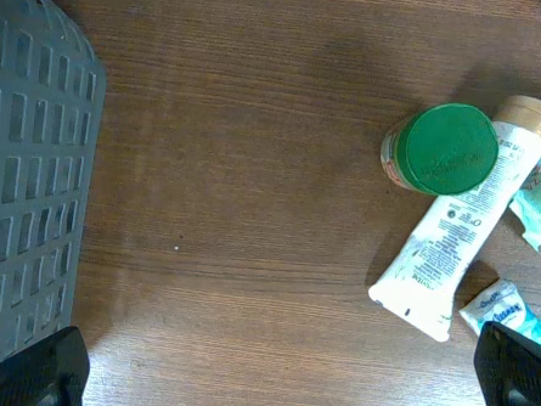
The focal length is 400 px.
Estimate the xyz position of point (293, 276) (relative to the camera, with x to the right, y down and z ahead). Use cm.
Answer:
(2.2, 7.0, 37.3)

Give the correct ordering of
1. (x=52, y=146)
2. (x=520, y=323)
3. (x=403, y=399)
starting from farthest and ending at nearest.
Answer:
1. (x=403, y=399)
2. (x=520, y=323)
3. (x=52, y=146)

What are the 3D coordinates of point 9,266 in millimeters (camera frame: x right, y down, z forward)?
(-164, 40, 251)

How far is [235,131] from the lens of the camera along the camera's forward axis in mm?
364

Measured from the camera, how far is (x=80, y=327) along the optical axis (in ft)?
1.279

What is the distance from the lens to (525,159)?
30.2 centimetres

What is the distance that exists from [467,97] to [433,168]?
4.72 inches

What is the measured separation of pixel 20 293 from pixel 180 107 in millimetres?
196

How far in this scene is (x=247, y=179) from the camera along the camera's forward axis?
367 millimetres

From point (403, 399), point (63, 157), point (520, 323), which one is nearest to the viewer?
point (63, 157)

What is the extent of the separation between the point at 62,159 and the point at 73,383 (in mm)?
249

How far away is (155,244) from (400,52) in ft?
0.939

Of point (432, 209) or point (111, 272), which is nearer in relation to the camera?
point (432, 209)

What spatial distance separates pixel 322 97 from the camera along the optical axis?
357 mm

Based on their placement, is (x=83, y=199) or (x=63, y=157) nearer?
(x=63, y=157)

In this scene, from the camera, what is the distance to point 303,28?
1.155ft

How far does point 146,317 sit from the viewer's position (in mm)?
385

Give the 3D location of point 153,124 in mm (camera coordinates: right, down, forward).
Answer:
(-107, -72, 367)

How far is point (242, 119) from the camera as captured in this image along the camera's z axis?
36.2 cm

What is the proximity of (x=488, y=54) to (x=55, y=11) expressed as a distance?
0.347m

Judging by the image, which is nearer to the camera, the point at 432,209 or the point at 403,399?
the point at 432,209

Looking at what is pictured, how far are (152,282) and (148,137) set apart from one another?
13.7 centimetres

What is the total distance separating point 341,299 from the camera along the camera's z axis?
37.2cm
